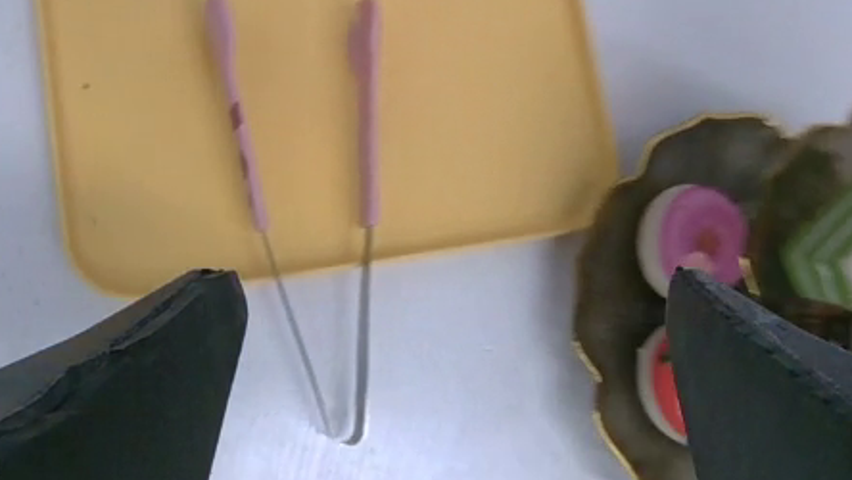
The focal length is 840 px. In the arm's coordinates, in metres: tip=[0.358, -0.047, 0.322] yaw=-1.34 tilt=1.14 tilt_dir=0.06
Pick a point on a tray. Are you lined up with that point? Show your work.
Tray: pixel (496, 125)
Spot straight below the gripper: (256, 349)
Error right in the picture ≈ 0.128 m
Error up in the picture ≈ 0.130 m
Picture right, in the arm's axes = (cos(yaw), sin(yaw)) = (cos(-1.34), sin(-1.34)) = (0.229, -0.973)
Picture up, in the arm's axes = (-sin(yaw), cos(yaw)) = (0.973, 0.229)
Move = error right × picture right + error up × picture up = 0.128 × (0.229, -0.973) + 0.130 × (0.973, 0.229) = (0.156, -0.095) m
Goal = tip + move = (0.358, -0.047) + (0.156, -0.095) = (0.514, -0.142) m
Length of the move = √(0.156² + (-0.095)²) = 0.183 m
Lined up (within 0.02 m)? 0.183 ≥ 0.02, so no
